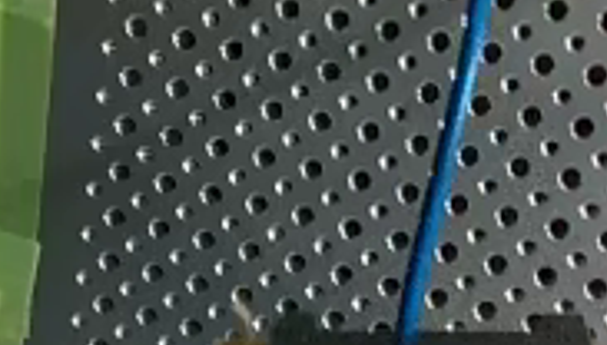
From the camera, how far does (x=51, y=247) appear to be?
1.451 ft

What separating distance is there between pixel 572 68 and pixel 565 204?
0.052 metres

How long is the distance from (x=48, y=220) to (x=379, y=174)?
147 millimetres

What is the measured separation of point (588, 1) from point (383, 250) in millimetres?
124

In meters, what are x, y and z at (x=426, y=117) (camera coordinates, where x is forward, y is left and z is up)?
(0.383, -0.047, 0.021)

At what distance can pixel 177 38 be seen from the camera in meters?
0.409

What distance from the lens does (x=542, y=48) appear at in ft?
1.201

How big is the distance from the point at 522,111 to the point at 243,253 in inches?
5.10

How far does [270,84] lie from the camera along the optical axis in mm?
399

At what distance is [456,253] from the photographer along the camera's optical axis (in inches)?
15.42

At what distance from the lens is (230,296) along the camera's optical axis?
1.384ft

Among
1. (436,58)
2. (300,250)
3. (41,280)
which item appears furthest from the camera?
(41,280)

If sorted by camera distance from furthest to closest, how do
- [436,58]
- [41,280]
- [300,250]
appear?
[41,280] > [300,250] > [436,58]

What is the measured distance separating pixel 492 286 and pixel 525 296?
0.045 feet

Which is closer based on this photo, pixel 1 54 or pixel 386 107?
pixel 386 107

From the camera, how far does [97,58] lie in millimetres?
419

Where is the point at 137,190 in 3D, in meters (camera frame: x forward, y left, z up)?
(0.425, 0.068, -0.008)

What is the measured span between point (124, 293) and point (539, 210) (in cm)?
18.1

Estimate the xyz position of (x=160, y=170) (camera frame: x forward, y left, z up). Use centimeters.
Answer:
(42.0, 5.8, 0.0)

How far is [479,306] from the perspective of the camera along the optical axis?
395 mm

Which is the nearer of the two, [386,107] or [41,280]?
[386,107]

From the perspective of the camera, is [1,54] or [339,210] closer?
[339,210]

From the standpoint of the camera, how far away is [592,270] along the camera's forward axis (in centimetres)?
37.5
